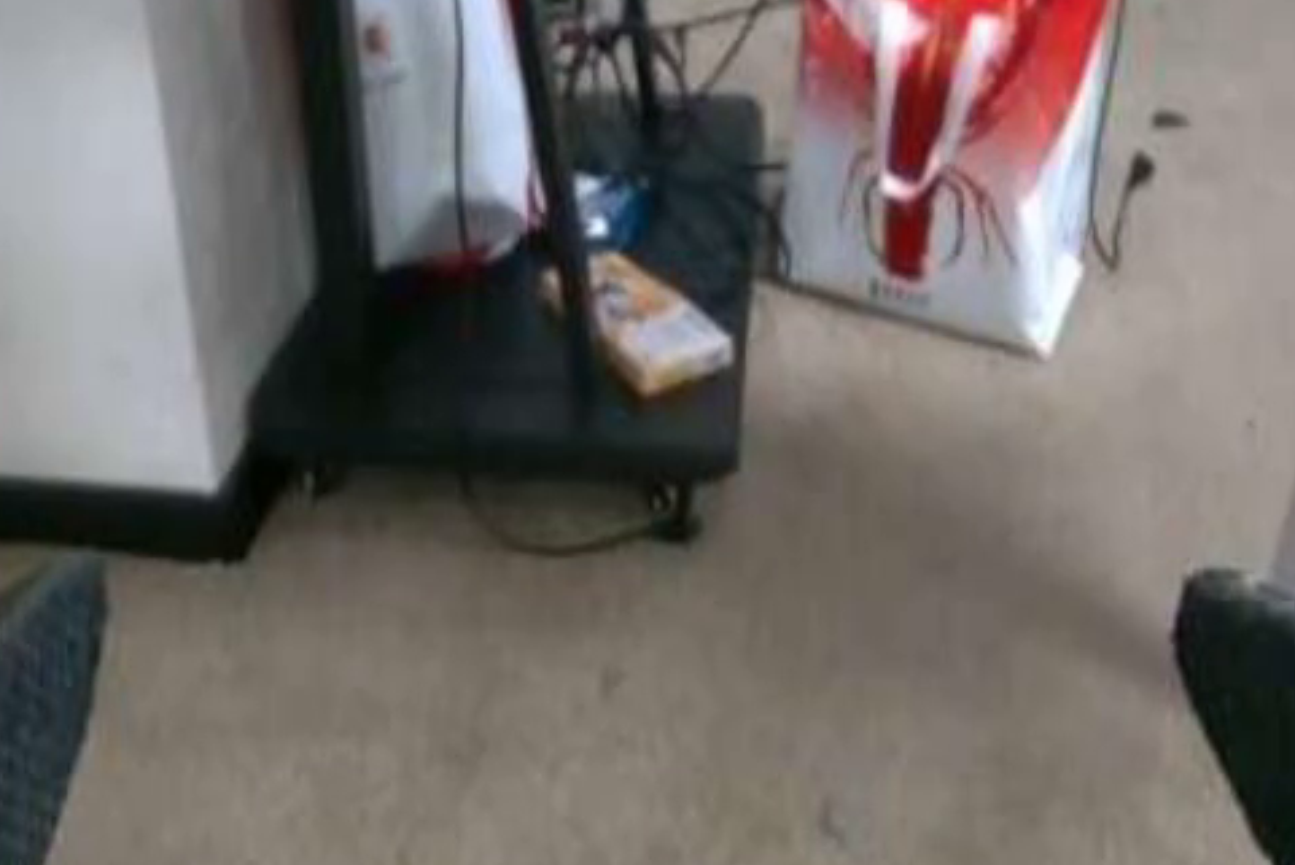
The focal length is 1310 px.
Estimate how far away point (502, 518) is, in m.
1.100
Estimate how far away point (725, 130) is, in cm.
146.4
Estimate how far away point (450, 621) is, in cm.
100.4
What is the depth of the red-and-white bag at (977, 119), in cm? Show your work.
Actual size ≈ 27.2 cm
Endpoints: (801, 94), (1096, 137)
Apparent size = √((1096 - 801)² + (137 - 94)²) = 298 px
Distance = focal length × actual size / apparent size = 1310 × 27.2 / 298 = 119.6 cm
